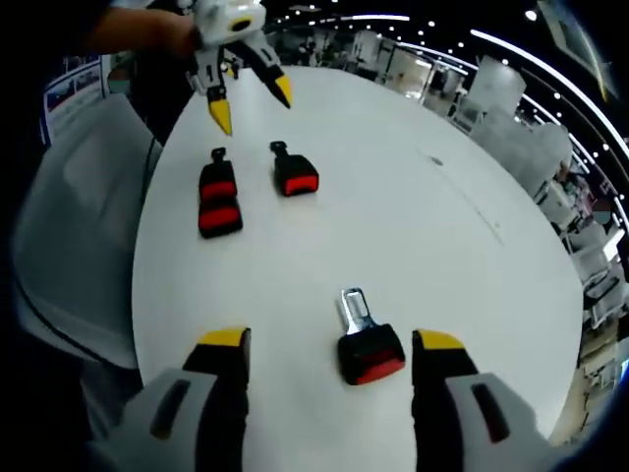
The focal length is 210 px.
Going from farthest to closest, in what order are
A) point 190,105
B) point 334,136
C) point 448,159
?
1. point 190,105
2. point 448,159
3. point 334,136

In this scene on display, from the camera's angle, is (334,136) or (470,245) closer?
(470,245)

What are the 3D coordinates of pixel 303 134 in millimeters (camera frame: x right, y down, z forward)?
(-37, -223, 395)

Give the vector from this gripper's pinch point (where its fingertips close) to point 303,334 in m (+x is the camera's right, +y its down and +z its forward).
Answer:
(-0.020, 0.022, 0.047)

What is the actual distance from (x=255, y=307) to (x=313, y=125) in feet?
1.37

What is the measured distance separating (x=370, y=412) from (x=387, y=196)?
0.939ft

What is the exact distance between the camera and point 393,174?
1.142ft

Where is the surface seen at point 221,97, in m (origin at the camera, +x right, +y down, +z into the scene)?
(-0.116, -0.168, 0.181)

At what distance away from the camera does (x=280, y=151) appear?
0.33 metres

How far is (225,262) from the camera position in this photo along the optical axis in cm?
20.3

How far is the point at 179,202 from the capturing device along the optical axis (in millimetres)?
243

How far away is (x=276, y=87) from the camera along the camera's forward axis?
0.650 feet

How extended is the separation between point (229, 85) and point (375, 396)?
3.789 ft

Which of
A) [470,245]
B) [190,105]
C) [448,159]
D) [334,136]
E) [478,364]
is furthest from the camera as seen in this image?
[190,105]

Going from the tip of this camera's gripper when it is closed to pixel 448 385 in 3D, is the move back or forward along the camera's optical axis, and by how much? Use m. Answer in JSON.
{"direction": "back", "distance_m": 0.082}

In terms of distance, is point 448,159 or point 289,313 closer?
point 289,313

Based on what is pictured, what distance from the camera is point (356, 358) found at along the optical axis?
0.14 m

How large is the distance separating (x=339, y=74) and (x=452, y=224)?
150.2cm

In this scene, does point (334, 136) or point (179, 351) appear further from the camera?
point (334, 136)

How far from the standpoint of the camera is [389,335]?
0.15 metres

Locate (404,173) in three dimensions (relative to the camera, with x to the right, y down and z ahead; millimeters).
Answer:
(158, -127, 357)

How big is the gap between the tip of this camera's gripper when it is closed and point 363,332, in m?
0.04

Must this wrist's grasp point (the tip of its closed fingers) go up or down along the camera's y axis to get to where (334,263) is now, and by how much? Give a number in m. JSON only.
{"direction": "up", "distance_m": 0.038}

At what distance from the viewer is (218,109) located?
18.6 centimetres

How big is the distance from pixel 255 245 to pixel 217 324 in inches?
3.71

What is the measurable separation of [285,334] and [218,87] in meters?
0.28

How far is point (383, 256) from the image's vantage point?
0.24 metres
